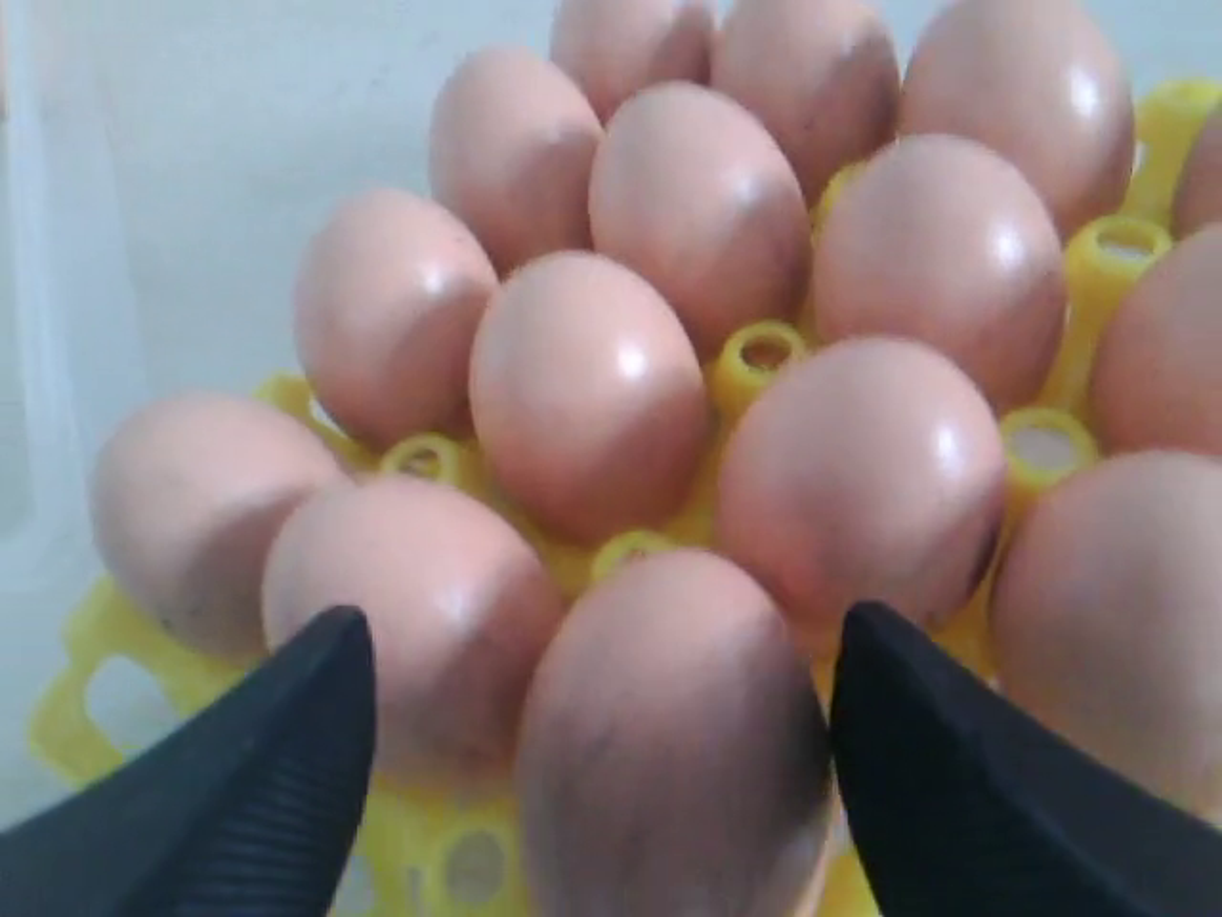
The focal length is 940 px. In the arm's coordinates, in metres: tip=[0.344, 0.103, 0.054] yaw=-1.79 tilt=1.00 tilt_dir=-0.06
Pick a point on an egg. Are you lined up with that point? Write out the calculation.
Egg: pixel (669, 765)
Going straight down, the gripper lands at: (603, 667)
Offset right in the picture ~ 0.009 m
Offset up in the picture ~ -0.013 m
Picture right, in the arm's axes = (cos(yaw), sin(yaw)) = (cos(-1.79), sin(-1.79)) = (-0.217, -0.976)
Picture up, in the arm's axes = (-sin(yaw), cos(yaw)) = (0.976, -0.217)
Move = offset right * picture right + offset up * picture up = 0.009 * (-0.217, -0.976) + (-0.013) * (0.976, -0.217) = (-0.015, -0.006) m
Target = tip + move = (0.344, 0.103) + (-0.015, -0.006) = (0.329, 0.097) m
Distance to move = sqrt((-0.015)**2 + (-0.006)**2) = 0.016 m
Lined up (within 0.02 m)? 0.016 < 0.02, so yes
